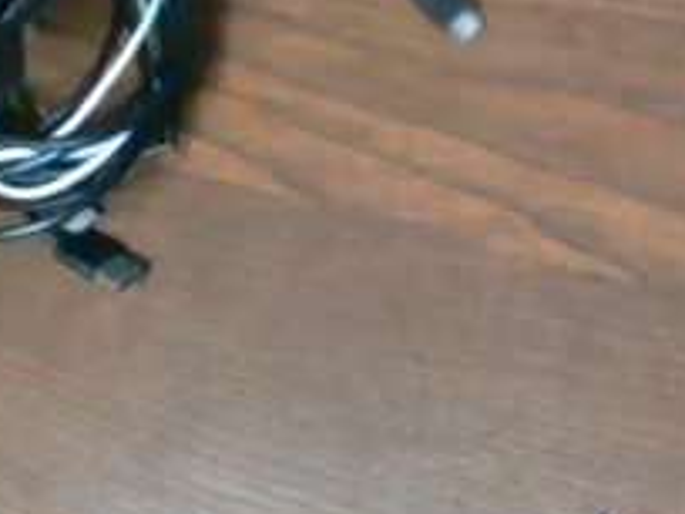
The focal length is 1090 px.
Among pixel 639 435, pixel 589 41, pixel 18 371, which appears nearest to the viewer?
pixel 639 435

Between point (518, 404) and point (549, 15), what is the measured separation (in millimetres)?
122

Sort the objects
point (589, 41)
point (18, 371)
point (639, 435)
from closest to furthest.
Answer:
1. point (639, 435)
2. point (589, 41)
3. point (18, 371)

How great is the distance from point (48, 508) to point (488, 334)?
6.25 inches

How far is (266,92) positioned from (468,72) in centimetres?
6.7

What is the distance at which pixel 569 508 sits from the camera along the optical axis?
0.322 metres

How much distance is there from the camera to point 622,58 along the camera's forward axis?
0.348 metres

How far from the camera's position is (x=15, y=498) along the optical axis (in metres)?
0.367

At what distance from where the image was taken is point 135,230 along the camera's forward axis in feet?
1.238

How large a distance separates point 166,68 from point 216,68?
0.086ft

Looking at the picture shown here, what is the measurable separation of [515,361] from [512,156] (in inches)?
2.50

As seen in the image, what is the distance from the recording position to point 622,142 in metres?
0.342

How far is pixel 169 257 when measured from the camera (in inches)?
14.66

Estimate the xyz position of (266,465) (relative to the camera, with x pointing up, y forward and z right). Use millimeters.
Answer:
(-66, 347, -25)

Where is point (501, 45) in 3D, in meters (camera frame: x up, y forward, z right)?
(0.066, 0.358, 0.048)

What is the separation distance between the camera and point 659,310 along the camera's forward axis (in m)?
0.328

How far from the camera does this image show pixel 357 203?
14.13 inches

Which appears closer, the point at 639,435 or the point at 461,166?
the point at 639,435

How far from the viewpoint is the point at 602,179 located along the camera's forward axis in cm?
34.1

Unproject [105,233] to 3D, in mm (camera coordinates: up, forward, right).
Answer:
(8, 380, -85)

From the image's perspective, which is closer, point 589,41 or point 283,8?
point 589,41

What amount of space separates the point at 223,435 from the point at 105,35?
15.4 cm

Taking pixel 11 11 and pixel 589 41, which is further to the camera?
pixel 11 11
